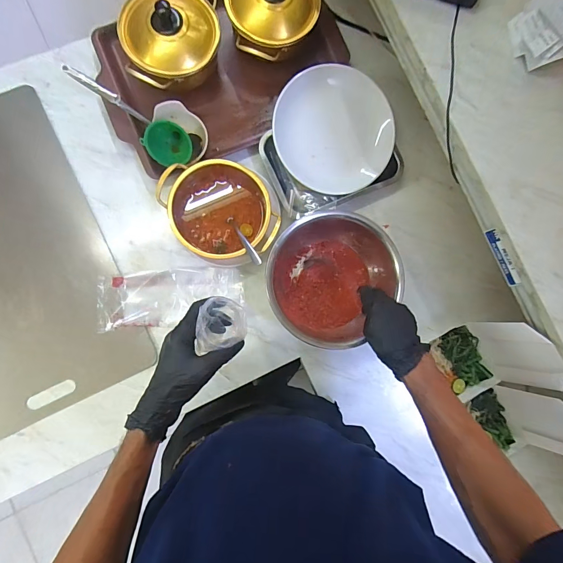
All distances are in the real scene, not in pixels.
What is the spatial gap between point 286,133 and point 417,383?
19.46 inches

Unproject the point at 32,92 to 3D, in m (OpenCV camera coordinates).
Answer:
(-0.474, -0.361, 0.658)

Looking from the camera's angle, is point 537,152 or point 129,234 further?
point 129,234

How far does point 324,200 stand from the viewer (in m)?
0.667

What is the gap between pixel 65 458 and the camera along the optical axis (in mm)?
610

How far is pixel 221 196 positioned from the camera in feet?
2.177

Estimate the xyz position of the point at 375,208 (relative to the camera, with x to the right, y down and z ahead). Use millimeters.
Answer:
(193, -151, 710)

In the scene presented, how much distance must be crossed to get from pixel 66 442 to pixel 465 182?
0.805 metres

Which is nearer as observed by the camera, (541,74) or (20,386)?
(541,74)

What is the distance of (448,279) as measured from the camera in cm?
71.0

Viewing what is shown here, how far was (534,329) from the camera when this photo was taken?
538 mm

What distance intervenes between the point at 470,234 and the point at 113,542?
2.484 ft

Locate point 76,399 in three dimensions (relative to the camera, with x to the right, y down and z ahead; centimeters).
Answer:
(-37.8, 21.8, 63.6)

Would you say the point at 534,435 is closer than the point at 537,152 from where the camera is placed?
No

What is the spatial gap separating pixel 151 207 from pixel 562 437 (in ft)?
2.682

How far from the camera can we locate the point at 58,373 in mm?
632

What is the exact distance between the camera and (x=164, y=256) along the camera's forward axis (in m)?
0.664

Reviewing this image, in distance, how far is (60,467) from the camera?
24.07 inches

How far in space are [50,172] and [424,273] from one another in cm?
76.1

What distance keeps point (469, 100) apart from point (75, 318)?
758mm

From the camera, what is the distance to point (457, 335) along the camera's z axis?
0.658m
